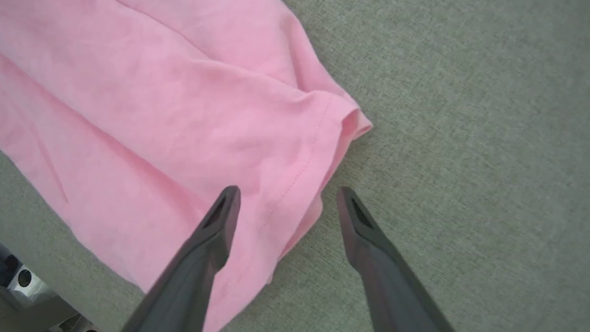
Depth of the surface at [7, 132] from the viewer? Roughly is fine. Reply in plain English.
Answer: Along the camera's viewing axis, the surface at [7, 132] is 148 mm out.
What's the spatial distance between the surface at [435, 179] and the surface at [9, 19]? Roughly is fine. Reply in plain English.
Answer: The surface at [435, 179] and the surface at [9, 19] are 280 mm apart.
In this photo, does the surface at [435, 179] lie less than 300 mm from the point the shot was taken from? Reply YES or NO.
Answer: YES
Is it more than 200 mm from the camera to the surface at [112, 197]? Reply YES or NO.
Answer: NO
